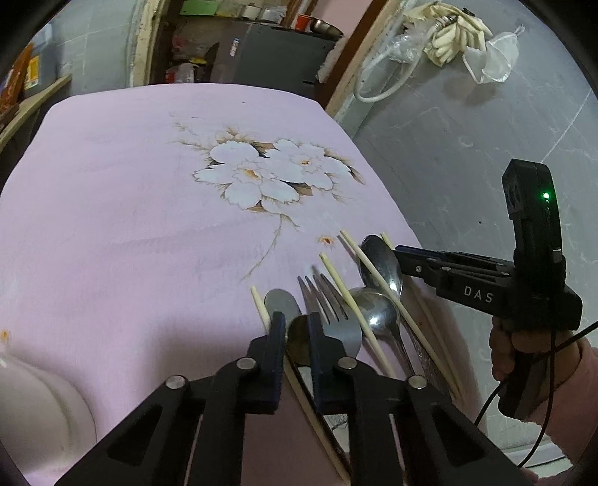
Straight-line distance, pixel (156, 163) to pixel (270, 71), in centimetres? 99.9cm.
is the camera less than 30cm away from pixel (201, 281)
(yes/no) Yes.
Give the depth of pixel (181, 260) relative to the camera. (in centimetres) 13.3cm.
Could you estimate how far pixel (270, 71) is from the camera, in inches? 31.1in.
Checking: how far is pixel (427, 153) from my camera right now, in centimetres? 58.4cm.
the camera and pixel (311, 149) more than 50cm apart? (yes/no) No.
